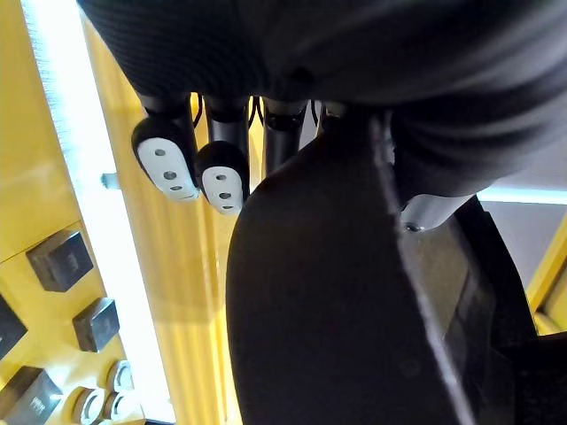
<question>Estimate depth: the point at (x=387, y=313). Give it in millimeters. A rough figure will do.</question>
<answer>60 millimeters</answer>
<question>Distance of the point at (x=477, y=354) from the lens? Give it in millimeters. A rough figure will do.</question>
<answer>113 millimeters</answer>
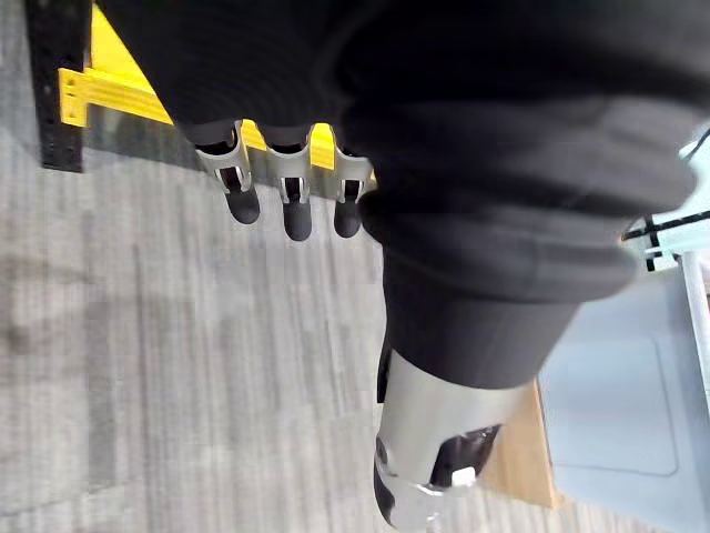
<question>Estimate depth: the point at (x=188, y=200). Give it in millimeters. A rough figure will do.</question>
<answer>576 millimeters</answer>
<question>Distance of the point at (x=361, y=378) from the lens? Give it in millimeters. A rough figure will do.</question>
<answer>719 millimeters</answer>
